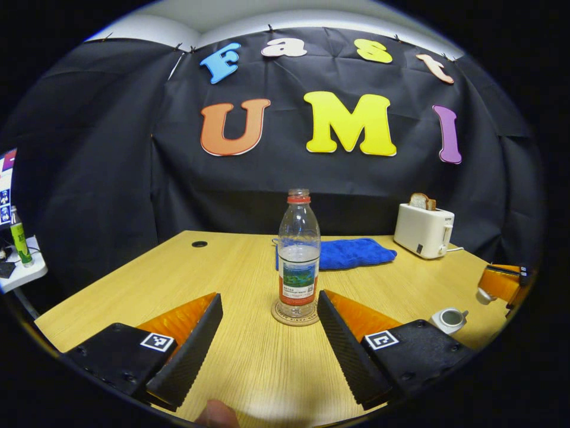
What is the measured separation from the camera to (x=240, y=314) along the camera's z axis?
9.89 inches

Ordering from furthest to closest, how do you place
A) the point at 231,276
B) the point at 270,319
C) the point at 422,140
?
1. the point at 422,140
2. the point at 231,276
3. the point at 270,319

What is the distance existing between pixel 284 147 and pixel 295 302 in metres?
0.553

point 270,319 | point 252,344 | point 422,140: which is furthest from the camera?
point 422,140

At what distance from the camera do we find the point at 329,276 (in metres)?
0.385

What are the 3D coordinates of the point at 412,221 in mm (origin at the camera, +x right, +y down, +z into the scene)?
(398, 24, 489)

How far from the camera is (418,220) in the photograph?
0.461m

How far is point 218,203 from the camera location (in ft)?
2.141

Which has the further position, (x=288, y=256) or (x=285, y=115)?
(x=285, y=115)

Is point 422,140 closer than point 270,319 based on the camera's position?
No

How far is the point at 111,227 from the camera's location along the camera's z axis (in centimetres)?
49.4

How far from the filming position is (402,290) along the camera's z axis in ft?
0.985

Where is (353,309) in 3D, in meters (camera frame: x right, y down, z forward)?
(0.049, 0.074, 0.109)

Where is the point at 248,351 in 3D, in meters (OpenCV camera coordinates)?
(-0.042, 0.195, 0.173)

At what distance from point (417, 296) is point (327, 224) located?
16.59 inches

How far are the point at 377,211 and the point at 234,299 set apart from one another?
0.572m

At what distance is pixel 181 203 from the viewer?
671 mm

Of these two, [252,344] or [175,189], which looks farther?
[175,189]

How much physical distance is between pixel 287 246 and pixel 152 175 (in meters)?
0.727

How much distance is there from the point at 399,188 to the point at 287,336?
2.104 ft

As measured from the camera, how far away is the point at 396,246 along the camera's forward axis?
0.544 metres

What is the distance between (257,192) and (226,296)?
0.423 metres

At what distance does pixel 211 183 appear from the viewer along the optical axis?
63.5cm
